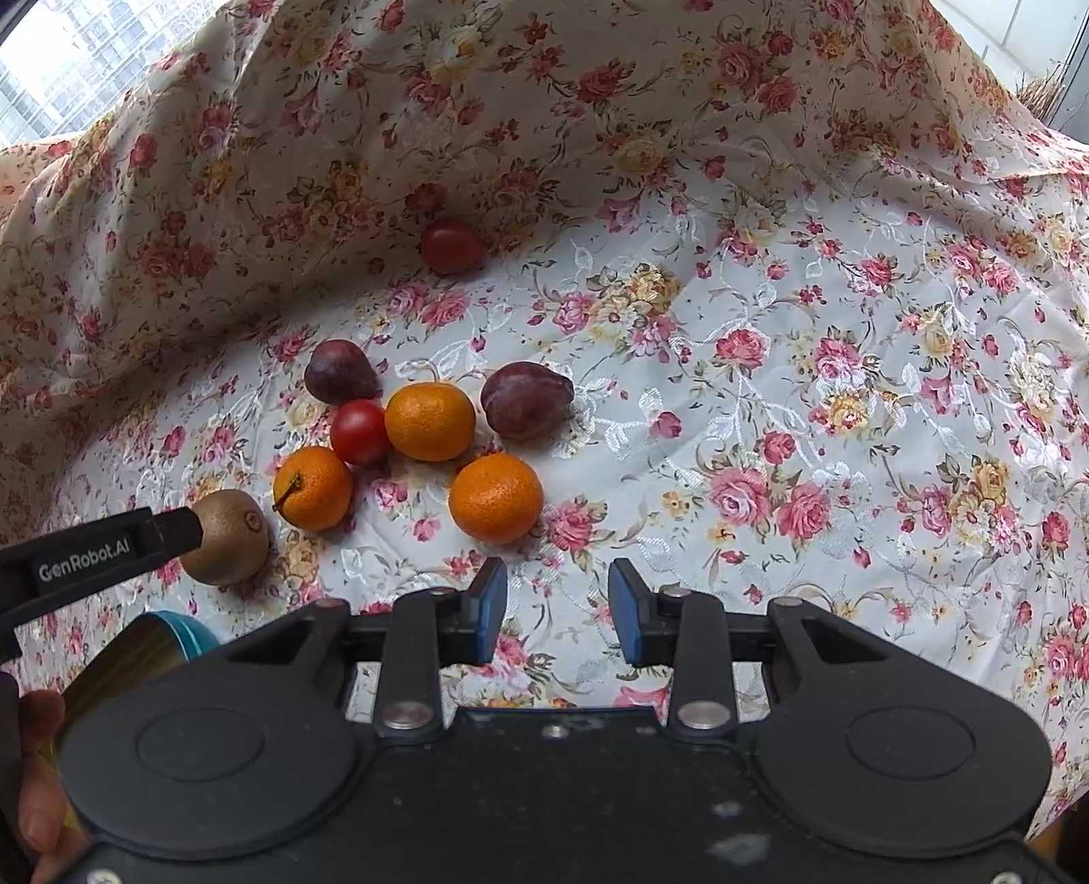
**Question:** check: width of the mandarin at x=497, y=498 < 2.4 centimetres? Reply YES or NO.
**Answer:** NO

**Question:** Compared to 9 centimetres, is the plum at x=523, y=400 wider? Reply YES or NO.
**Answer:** NO

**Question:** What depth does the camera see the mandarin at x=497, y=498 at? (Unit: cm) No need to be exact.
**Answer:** 21 centimetres

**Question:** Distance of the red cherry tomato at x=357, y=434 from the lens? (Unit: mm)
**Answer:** 239 millimetres

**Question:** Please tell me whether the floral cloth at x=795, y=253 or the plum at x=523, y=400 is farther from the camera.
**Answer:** The floral cloth

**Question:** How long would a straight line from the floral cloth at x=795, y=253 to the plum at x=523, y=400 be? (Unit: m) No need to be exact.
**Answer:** 0.19 metres

